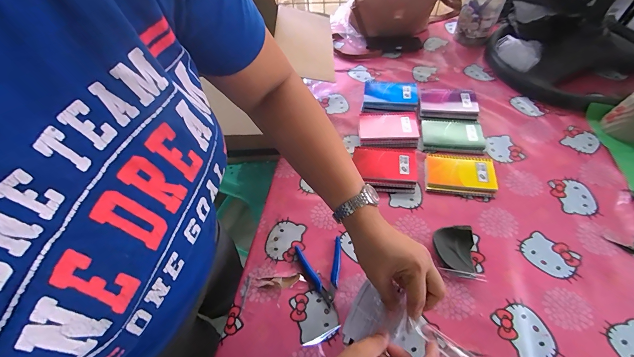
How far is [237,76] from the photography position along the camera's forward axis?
0.344 metres

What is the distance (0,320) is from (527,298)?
0.601 metres

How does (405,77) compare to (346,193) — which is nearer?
(346,193)

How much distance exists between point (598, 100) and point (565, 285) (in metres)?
0.465

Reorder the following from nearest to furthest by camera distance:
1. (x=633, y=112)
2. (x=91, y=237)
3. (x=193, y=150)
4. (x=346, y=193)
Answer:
(x=91, y=237)
(x=193, y=150)
(x=346, y=193)
(x=633, y=112)

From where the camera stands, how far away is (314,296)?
1.640ft

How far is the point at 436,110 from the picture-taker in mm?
713

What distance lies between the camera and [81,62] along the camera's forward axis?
0.555 ft

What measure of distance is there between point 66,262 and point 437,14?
112.5 centimetres

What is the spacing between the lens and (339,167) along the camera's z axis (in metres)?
0.367

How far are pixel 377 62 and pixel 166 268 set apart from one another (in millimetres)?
808

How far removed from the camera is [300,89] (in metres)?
0.373

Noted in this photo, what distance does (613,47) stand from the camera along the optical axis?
74.0 cm

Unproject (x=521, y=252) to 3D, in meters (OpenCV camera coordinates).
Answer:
(0.358, 0.130, 0.518)

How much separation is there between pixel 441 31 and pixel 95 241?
1094mm

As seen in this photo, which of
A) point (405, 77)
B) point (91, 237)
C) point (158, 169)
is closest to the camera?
point (91, 237)

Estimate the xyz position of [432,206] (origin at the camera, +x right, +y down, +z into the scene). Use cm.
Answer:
(22.6, 5.4, 57.7)

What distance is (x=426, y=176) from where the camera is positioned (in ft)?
2.027

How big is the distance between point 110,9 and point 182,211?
0.141 meters

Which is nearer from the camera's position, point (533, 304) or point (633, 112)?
point (533, 304)

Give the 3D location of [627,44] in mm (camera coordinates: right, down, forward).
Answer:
(779, -335, 741)

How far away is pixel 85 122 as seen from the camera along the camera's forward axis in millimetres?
180

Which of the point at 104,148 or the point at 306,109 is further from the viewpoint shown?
the point at 306,109
